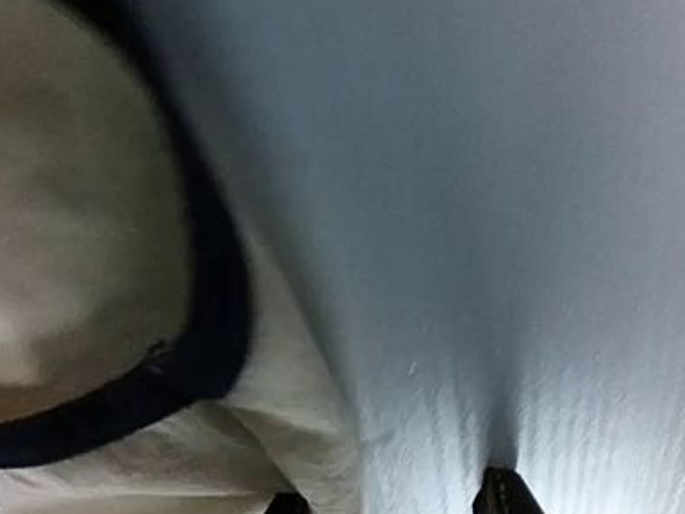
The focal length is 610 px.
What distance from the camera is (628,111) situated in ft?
0.195

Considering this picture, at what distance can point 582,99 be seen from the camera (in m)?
0.059

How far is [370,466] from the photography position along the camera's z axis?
0.093m

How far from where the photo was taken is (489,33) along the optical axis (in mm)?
57

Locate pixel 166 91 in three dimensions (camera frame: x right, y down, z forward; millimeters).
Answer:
(-19, -17, 61)

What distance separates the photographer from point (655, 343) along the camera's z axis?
2.99 inches

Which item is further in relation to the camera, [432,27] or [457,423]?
[457,423]

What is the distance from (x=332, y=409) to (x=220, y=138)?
4.0cm

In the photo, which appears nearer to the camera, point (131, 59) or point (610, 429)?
point (131, 59)

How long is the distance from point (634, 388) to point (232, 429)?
0.058 m

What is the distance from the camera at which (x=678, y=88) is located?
5.7 centimetres

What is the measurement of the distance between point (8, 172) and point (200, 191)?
2.5cm

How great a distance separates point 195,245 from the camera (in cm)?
7.1

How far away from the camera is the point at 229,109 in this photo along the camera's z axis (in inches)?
2.46

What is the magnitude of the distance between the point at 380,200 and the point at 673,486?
0.076 m

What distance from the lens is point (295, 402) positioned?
82 mm

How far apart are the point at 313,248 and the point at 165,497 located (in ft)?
0.192

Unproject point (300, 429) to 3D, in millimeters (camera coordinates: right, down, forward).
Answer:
(-6, 24, 85)

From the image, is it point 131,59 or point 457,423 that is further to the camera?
point 457,423

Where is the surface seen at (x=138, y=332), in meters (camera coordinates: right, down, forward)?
(-0.027, 0.010, 0.078)

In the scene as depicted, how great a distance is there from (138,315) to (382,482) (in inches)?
1.88
